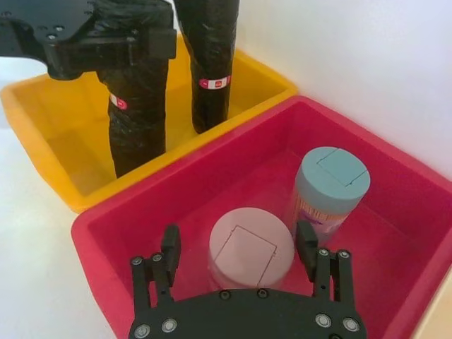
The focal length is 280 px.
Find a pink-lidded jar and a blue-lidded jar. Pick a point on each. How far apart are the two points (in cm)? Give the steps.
Pink-lidded jar: pixel (251, 244), depth ≈ 15.7 cm
Blue-lidded jar: pixel (331, 180), depth ≈ 19.1 cm
Offset across the image ≈ 6.8 cm
Depth offset = 19.1 − 15.7 = 3.4 cm
Straight-line distance = √(offset across the image² + depth offset²) = √(6.8² + 3.4²) = 7.6 cm
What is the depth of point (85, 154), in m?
0.303
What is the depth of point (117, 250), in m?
0.207
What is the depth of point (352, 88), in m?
0.253
